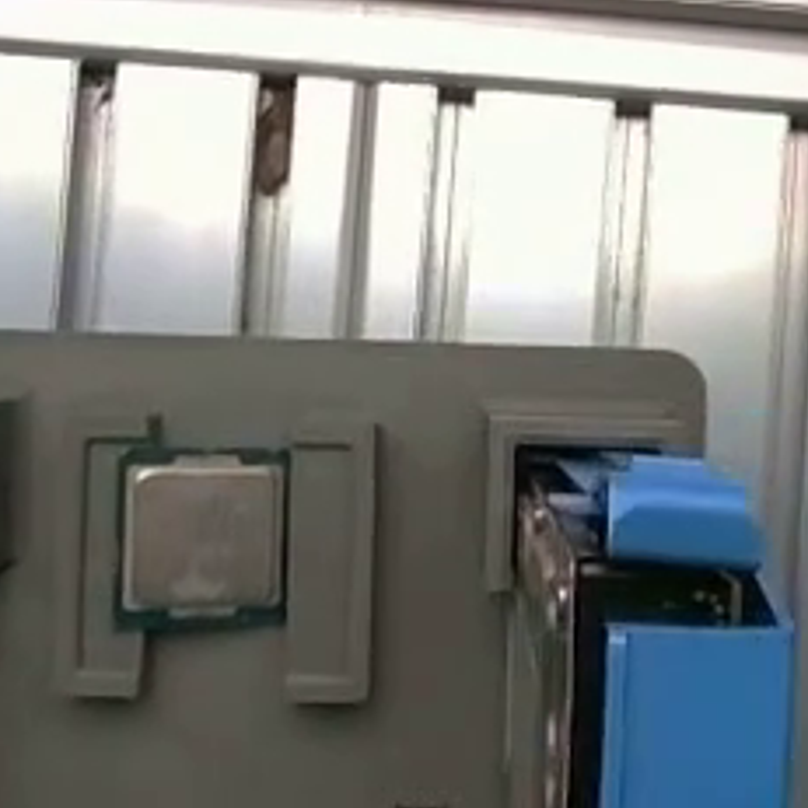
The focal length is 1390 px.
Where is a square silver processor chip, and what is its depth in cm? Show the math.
Position in the image: (201, 557)
Opposite edges: (202, 459), (202, 617)
Size in the image = 617 − 459 = 158 px
Physical size ≈ 3.3 cm
Depth = focal length × physical size ÷ size in the image = 1390 × 3.3 ÷ 158 = 29.0 cm
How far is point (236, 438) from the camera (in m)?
0.295
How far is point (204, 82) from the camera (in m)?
0.309
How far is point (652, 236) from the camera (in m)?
0.313
